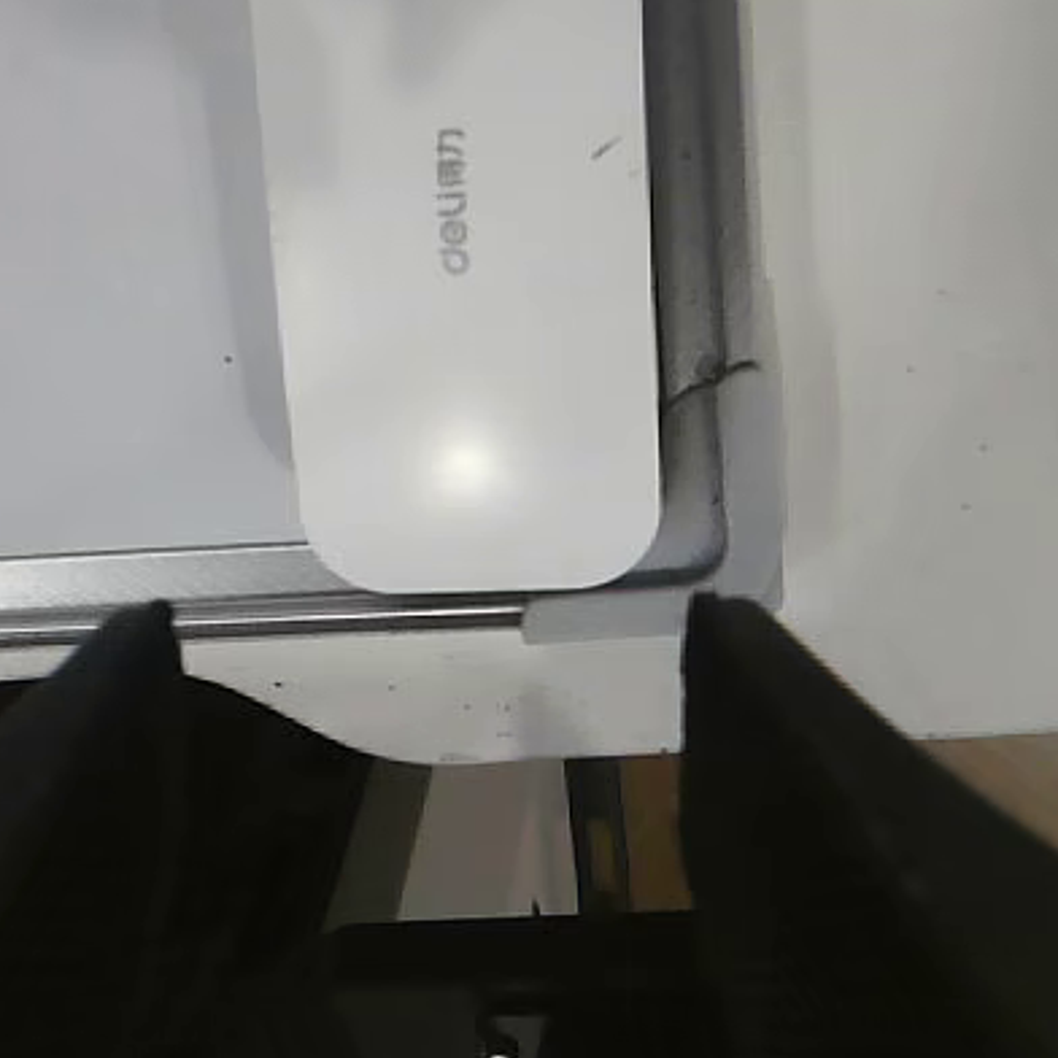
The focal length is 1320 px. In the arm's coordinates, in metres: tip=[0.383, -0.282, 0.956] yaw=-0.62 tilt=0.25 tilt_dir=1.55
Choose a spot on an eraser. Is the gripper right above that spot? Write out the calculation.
Eraser: pixel (443, 219)
Where the gripper would land: (500, 434)
Error right in the picture ≈ -0.009 m
Error up in the picture ≈ 0.034 m
Picture right, in the arm's axes = (cos(yaw), sin(yaw)) = (cos(-0.62), sin(-0.62)) = (0.814, -0.581)
Picture up, in the arm's axes = (-sin(yaw), cos(yaw)) = (0.581, 0.814)
Move = error right * picture right + error up * picture up = -0.009 * (0.814, -0.581) + 0.034 * (0.581, 0.814) = (0.012, 0.033) m
Target = tip + move = (0.383, -0.282) + (0.012, 0.033) = (0.395, -0.249) m
Length of the move = sqrt(0.012^2 + 0.033^2) = 0.035 m
Lined up (within 0.02 m)? 0.035 >= 0.02, so no
